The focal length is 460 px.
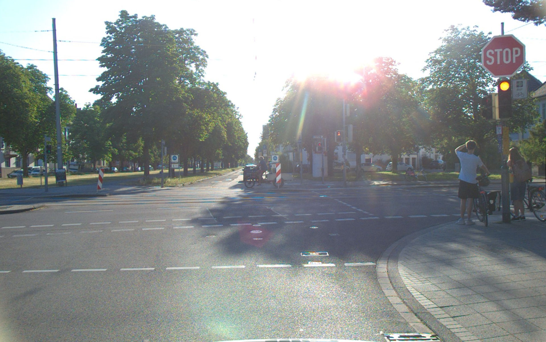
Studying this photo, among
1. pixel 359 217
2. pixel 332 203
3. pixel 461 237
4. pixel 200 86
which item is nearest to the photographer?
pixel 461 237

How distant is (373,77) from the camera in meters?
33.2

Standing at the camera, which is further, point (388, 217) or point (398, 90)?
point (398, 90)

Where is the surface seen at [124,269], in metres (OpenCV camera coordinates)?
(-2.31, 1.45, 6.92)

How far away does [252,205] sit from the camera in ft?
51.5

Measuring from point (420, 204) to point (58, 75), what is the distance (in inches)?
1123

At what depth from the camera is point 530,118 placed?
32940 millimetres

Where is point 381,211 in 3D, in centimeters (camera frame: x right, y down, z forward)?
(310, 123, 1372)

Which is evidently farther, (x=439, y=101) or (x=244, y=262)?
(x=439, y=101)

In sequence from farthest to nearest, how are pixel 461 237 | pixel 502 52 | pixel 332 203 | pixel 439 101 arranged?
pixel 439 101 > pixel 332 203 > pixel 502 52 > pixel 461 237

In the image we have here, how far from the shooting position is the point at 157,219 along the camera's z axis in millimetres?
12706

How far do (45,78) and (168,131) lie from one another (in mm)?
38791

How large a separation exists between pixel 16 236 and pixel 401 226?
8.88 m

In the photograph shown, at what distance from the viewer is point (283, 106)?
5072 centimetres

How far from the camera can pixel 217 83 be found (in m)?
50.7

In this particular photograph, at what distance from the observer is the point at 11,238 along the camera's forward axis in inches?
396

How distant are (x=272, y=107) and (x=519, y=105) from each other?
29.7m

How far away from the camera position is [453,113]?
34.2m

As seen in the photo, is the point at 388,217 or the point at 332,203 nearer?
the point at 388,217

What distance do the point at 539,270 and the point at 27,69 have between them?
7483 cm

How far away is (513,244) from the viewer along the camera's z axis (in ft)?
25.6

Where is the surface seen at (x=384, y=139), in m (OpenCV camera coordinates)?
(10.89, -2.81, 46.65)

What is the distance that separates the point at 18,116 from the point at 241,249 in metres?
58.2
